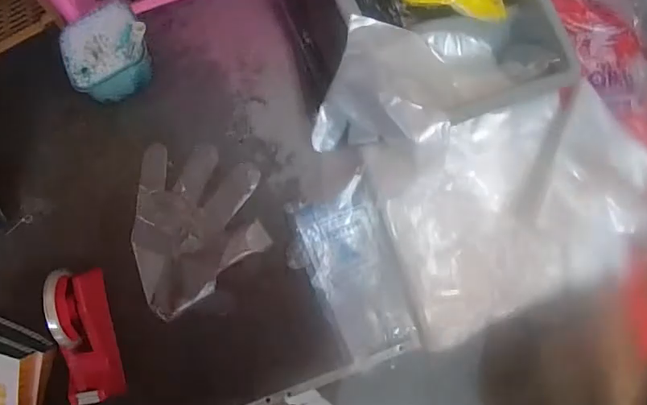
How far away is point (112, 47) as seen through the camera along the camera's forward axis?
518 millimetres

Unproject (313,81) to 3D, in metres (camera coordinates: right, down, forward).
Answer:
(-0.016, -0.156, 0.631)

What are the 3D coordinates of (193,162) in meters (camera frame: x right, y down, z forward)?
(-0.167, -0.055, 0.622)

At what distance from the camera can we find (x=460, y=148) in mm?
646

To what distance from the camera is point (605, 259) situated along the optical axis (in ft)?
2.130

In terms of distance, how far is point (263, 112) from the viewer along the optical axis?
63.4cm

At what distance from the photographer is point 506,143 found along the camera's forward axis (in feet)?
2.137

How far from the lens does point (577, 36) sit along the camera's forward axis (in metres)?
0.665

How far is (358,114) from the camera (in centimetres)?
58.4

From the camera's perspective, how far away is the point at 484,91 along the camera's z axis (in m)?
0.594

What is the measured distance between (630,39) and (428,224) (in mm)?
478

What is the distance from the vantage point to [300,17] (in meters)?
0.631

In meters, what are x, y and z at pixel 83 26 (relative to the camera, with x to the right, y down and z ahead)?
(-0.289, -0.216, 0.517)
